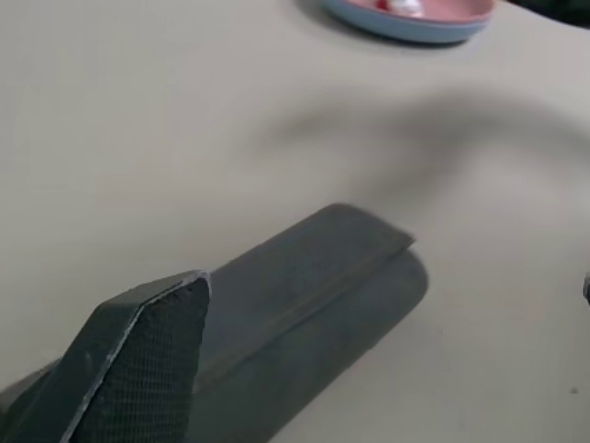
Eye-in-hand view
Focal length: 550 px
**Of pixel (x=554, y=136) and pixel (x=341, y=13), which is a longer way from the camera?**
Pixel (x=341, y=13).

**how far away is pixel (x=326, y=438) from the camera in this shot**
0.185 meters.

**how far away is pixel (x=125, y=310) from the camera in this shot**
0.077 meters.

**Check whether the distance from the camera to pixel (x=396, y=63) exceeds 0.3 meters.**
Yes.

**At what distance from the camera does pixel (x=574, y=149) appear?**
0.387 meters.

**Distance from camera to pixel (x=235, y=158): does it exceed 0.2 meters?**
Yes.

**How far is pixel (x=341, y=13) away from pixel (x=326, y=438)?**
0.440 meters.

